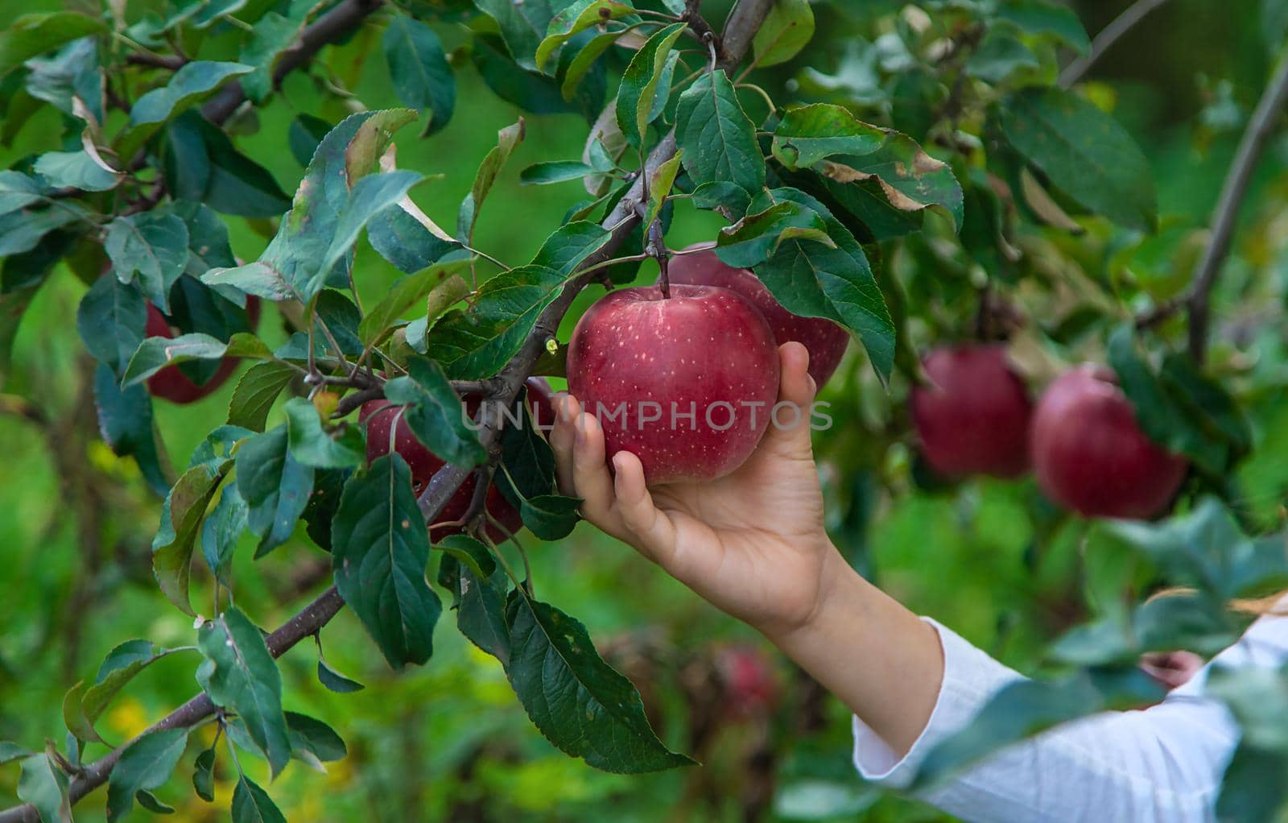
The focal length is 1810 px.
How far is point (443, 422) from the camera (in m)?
0.525
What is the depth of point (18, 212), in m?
0.650
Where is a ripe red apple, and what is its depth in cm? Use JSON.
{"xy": [676, 378], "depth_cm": 58.4}
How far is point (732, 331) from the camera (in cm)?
59.1
